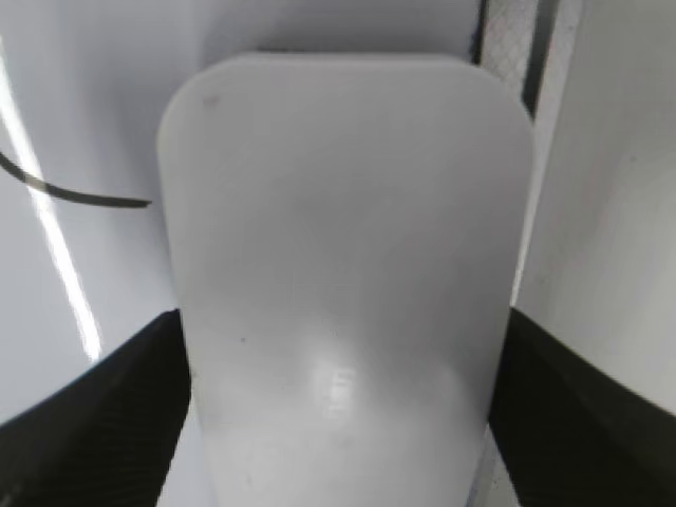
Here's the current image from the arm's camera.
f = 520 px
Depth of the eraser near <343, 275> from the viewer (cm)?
9 cm

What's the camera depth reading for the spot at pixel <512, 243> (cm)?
9 cm

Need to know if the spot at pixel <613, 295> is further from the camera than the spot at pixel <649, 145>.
yes

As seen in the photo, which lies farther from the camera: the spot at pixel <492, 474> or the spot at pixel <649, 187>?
the spot at pixel <492, 474>

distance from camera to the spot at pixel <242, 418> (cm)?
11 cm

